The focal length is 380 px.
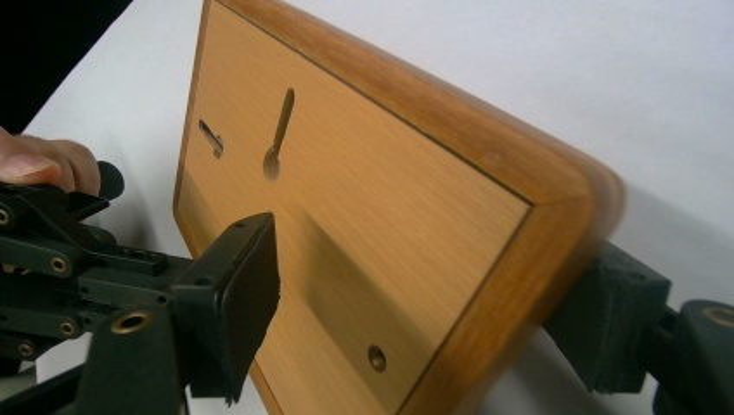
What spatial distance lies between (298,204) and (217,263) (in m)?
0.049

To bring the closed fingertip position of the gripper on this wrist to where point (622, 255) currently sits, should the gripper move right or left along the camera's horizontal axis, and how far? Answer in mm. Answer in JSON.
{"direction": "right", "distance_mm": 41}

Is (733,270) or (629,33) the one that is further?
(629,33)

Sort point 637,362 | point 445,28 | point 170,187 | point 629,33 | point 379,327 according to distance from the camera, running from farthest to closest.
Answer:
point 170,187 → point 445,28 → point 629,33 → point 379,327 → point 637,362

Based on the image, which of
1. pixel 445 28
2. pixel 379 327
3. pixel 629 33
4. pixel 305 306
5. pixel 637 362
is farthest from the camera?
pixel 445 28

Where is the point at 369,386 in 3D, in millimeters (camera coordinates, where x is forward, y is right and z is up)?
(99, 1, -47)

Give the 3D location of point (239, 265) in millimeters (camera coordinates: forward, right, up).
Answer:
(72, -24, -11)

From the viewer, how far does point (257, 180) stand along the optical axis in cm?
13.4

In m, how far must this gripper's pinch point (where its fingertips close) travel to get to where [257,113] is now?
0.064

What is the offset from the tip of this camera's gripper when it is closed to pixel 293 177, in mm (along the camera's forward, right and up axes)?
(6, -32, 16)

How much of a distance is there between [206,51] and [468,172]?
0.134m

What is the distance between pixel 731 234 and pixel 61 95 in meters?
0.540

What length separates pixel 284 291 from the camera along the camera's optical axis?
0.413 feet

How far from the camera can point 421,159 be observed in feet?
0.271

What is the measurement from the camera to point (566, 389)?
0.109m

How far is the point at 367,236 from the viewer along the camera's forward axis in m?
0.096

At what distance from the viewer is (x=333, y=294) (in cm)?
10.7

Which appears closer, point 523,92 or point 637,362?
point 637,362

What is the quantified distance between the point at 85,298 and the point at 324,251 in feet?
0.278

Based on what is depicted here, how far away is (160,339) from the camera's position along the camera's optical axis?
59 millimetres

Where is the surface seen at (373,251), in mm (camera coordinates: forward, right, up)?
(95, 2, -11)

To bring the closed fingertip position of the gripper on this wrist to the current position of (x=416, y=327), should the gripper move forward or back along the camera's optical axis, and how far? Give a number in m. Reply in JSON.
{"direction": "back", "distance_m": 0.026}

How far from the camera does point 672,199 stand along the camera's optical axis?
11.4 cm

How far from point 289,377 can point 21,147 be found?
125 mm

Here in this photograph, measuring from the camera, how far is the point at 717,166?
0.368 ft

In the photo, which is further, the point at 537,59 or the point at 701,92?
the point at 537,59
